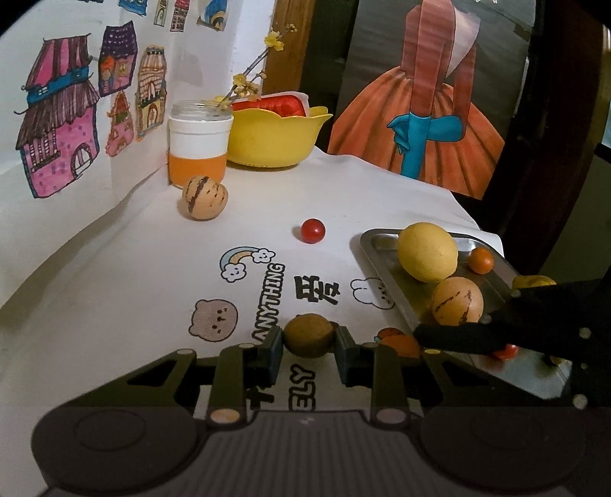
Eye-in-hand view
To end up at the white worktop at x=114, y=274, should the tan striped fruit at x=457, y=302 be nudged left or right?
left
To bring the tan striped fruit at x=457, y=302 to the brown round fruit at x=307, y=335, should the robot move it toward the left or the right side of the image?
left
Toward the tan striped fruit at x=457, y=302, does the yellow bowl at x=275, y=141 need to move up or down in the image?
down
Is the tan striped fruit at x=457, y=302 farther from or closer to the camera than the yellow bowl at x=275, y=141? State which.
closer
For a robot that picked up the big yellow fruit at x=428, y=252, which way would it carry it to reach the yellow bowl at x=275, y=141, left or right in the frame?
left
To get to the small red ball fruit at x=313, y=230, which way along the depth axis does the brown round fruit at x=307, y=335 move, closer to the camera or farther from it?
farther
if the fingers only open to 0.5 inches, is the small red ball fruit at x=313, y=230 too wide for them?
yes
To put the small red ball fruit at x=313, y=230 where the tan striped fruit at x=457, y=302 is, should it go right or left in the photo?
right
